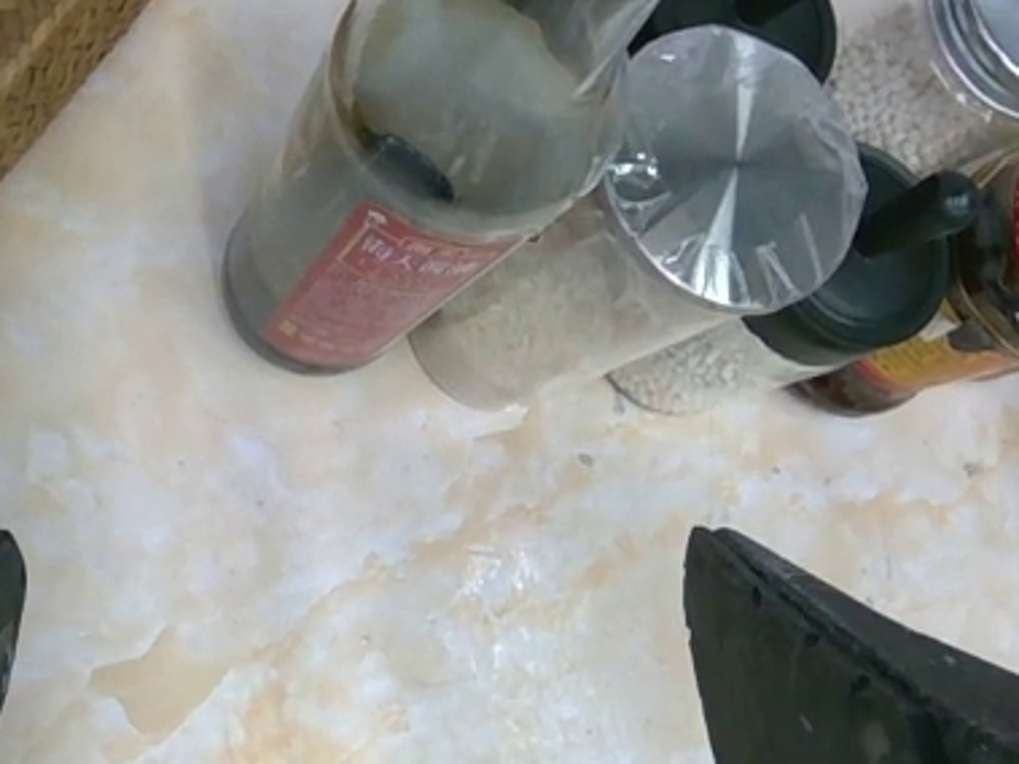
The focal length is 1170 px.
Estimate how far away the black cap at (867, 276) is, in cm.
33.2
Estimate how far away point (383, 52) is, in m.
0.23
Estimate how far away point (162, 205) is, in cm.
39.2
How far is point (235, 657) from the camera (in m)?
0.37
